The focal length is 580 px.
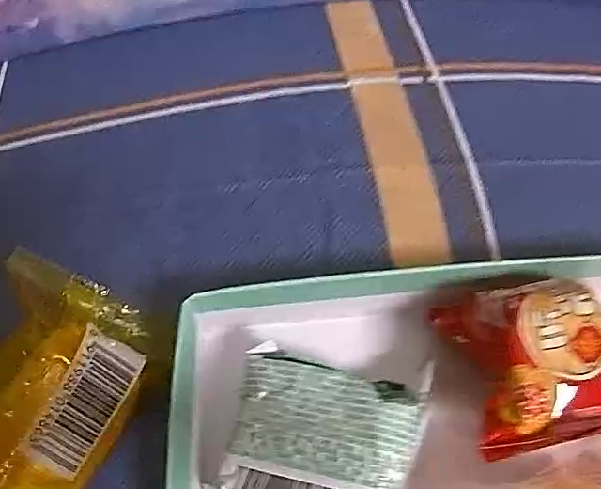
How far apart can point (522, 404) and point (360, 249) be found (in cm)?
10.1

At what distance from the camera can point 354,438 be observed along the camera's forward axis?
0.561ft

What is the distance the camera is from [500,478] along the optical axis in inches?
7.51

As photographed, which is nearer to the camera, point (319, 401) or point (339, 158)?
point (319, 401)

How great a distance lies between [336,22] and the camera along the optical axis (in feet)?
0.992

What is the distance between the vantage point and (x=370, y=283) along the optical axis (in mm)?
202

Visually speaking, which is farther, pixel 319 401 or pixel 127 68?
pixel 127 68

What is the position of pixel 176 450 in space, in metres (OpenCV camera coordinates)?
(-0.039, 0.067, 0.174)

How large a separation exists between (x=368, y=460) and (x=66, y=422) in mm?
98

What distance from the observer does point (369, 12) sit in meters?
0.306

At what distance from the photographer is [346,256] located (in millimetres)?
237

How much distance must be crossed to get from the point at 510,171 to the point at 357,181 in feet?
0.241

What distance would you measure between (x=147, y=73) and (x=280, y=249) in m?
0.127

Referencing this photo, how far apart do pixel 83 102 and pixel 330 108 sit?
5.05 inches

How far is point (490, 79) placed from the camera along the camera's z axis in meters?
0.281

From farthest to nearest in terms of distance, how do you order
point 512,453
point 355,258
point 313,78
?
point 313,78 > point 355,258 > point 512,453

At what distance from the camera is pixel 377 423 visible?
0.173m

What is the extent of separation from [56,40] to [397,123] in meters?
0.197

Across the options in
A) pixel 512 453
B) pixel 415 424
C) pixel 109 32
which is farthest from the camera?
pixel 109 32

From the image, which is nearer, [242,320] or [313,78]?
[242,320]

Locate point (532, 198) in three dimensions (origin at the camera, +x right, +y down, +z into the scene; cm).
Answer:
(10.7, -2.3, 24.8)

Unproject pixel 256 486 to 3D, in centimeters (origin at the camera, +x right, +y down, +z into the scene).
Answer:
(-1.1, 7.5, 16.9)

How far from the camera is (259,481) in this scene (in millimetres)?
169
